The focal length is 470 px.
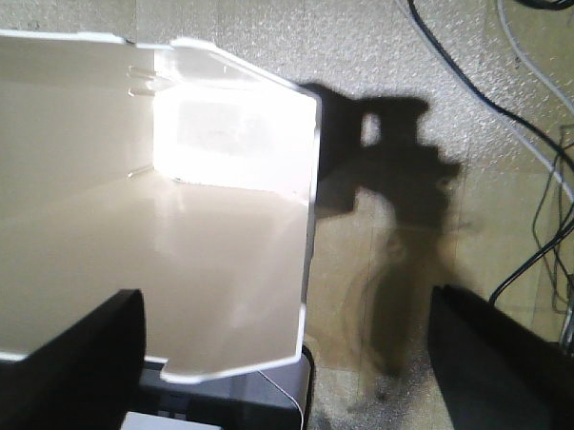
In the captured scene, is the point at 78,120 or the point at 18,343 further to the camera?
the point at 78,120

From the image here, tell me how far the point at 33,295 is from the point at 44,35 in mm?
192

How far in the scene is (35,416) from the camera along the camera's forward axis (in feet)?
0.235

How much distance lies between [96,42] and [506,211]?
2.127 feet

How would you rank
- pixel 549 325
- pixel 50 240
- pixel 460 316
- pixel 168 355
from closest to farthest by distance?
pixel 460 316, pixel 168 355, pixel 50 240, pixel 549 325

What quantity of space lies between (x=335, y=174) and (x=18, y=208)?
45.3 cm

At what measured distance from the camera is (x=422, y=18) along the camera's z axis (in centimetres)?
68.2

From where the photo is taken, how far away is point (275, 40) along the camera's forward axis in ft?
2.355

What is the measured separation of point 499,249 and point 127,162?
56.6 centimetres

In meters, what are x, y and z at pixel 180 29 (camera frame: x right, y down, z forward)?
(-0.165, -0.290, 0.733)

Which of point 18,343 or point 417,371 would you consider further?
point 417,371

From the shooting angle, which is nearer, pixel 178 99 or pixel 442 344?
pixel 442 344

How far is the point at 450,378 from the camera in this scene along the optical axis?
0.112 metres

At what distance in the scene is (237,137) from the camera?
2.307 ft

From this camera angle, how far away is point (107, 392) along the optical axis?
0.100 m

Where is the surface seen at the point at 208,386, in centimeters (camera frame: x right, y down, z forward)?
(-10.7, 23.8, 66.3)

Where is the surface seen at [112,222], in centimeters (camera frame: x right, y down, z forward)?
(-18.0, 0.7, 49.4)

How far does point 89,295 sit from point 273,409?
38.2cm

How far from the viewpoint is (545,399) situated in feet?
0.249

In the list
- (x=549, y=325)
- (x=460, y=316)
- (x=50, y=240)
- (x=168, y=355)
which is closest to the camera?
(x=460, y=316)

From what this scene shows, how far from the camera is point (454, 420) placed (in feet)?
0.370

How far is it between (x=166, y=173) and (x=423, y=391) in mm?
564

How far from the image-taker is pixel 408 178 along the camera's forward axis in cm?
73.3
